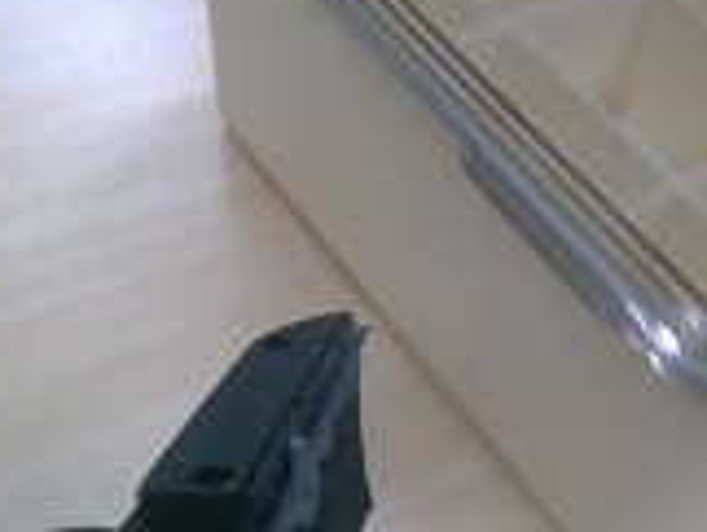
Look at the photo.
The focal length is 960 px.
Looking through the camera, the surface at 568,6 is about 25.1 centimetres away.
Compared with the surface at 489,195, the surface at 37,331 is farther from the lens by 5.9 centimetres.
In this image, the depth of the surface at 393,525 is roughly 20.5 centimetres.
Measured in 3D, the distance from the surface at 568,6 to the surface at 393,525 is 14.2 centimetres.
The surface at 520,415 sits 19.5 centimetres from the camera.
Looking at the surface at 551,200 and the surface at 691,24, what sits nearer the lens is the surface at 551,200.
